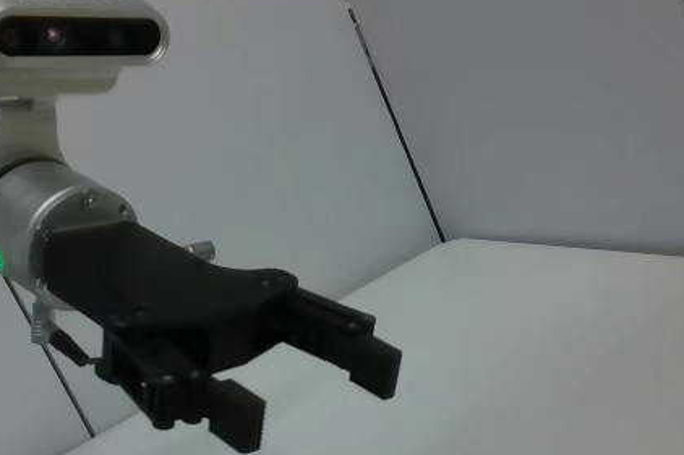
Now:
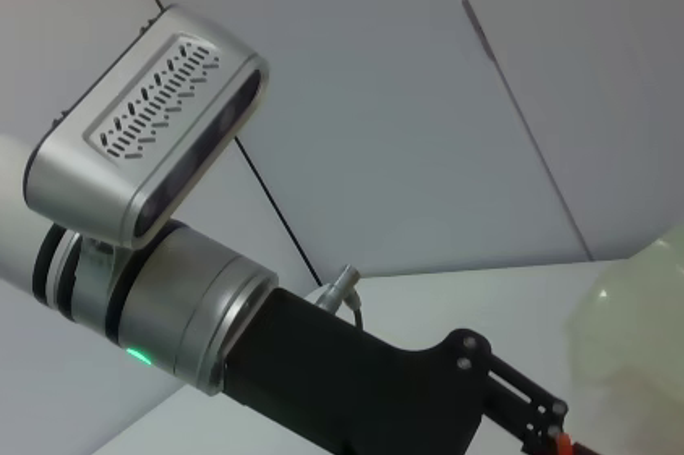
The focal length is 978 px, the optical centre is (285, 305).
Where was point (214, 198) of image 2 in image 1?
[343, 136]
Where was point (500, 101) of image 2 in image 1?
out of view
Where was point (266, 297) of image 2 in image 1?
moved
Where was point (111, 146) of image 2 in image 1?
moved
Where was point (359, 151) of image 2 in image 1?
[512, 104]
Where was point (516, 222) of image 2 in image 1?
out of view
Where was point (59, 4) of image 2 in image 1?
out of view
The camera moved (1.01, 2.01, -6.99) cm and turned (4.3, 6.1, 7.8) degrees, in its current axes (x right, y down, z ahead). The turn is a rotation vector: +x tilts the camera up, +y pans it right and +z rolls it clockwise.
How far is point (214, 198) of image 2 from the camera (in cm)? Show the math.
Match in image 1: (343, 136)
Lens distortion: small
With the camera's turn undone = (343, 136) rotated by (-4.3, -6.1, -7.8) degrees = (221, 211)
Parallax in y = 211 - 198 = 13 px
Pixels from centre = 211 - 305 = -94 px
Depth = (focal length × move down - pixels from centre × move ahead) / parallax = (978 × 2.01 - (-94) × (-6.99)) / 13 = (1965.78 - 657.06) / 13 = 1308.72 / 13 = 100.7 cm
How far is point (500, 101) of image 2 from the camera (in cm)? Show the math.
Match in image 1: out of view, so can't triangulate
Estimated depth ≈ 71.4 cm
